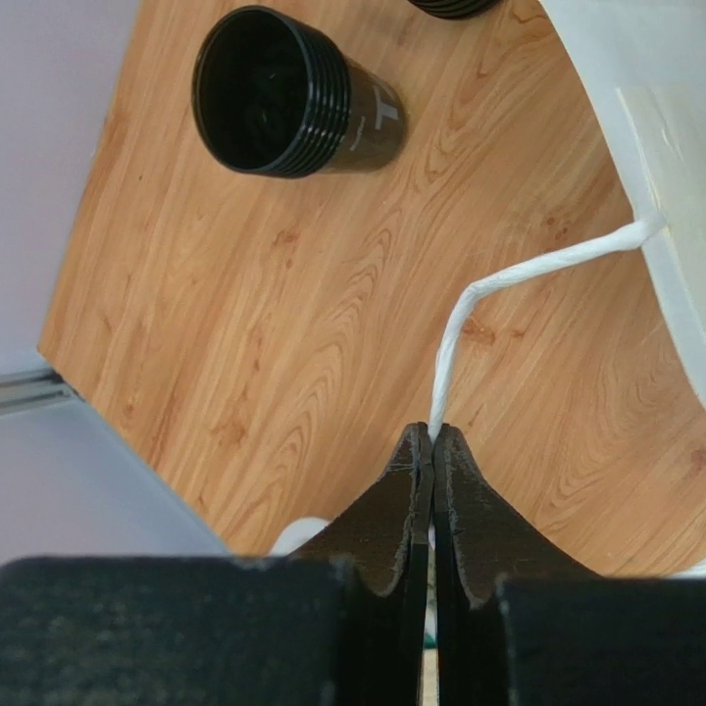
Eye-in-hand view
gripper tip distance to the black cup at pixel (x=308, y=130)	25 cm
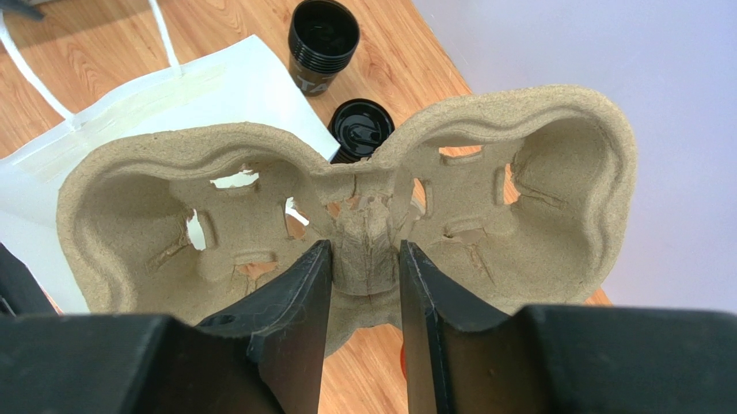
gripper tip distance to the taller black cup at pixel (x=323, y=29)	45 cm
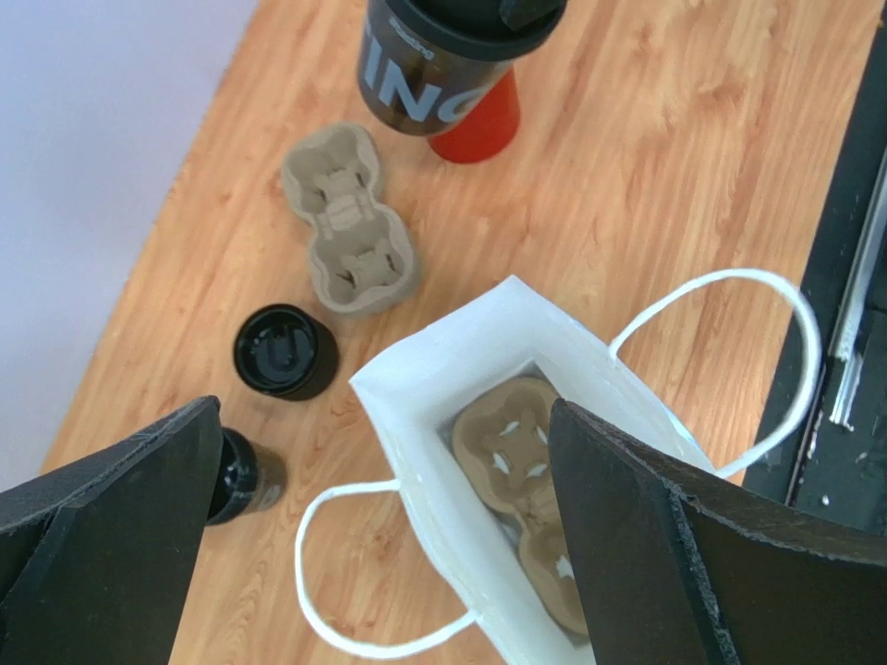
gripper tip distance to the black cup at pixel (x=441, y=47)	17 cm
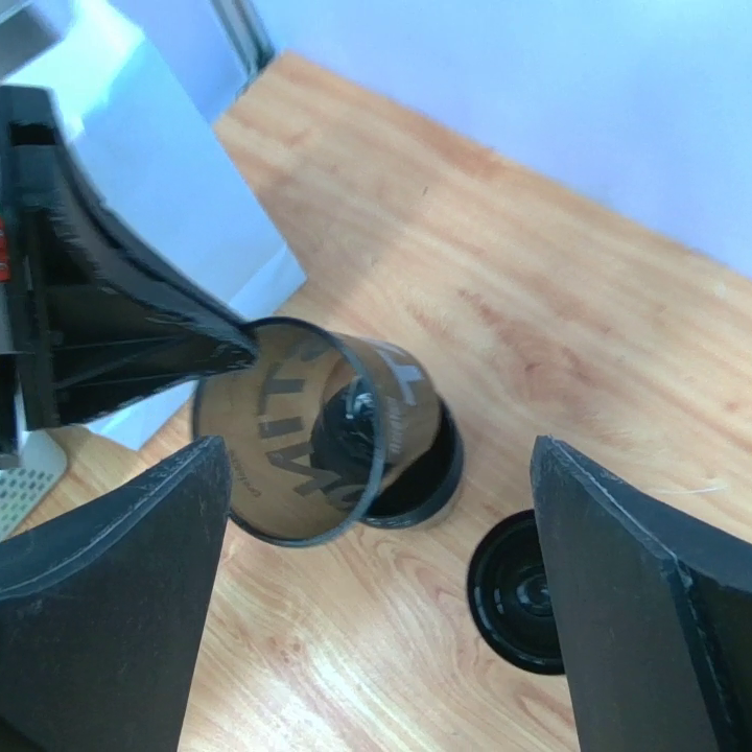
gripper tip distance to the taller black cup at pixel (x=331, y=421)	16 cm
